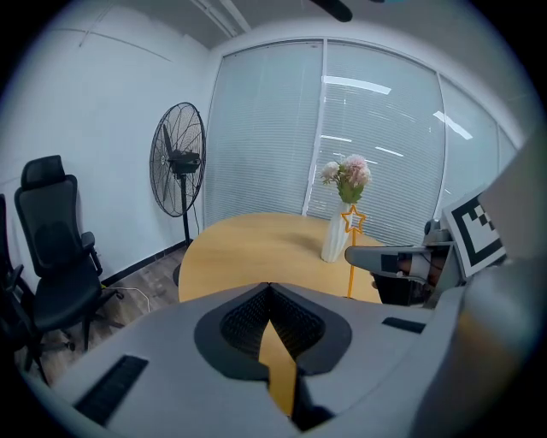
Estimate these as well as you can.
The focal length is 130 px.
> Depth reading at the standing fan seen at column 179, row 157?
A) 40 inches
B) 29 inches
B
> Given the surface at column 346, row 174 and the surface at column 214, row 185, return the one closer to the camera.
A) the surface at column 214, row 185
B) the surface at column 346, row 174
B
> the depth at the surface at column 267, row 201?
A) 103 inches
B) 44 inches
C) 67 inches
B
> Can you see whether the surface at column 250, row 150 or the surface at column 306, row 120 is farther from the camera?
A) the surface at column 306, row 120
B) the surface at column 250, row 150
B
> Estimate the camera's range to the surface at column 157, row 244.
A) 47 inches
B) 32 inches
A
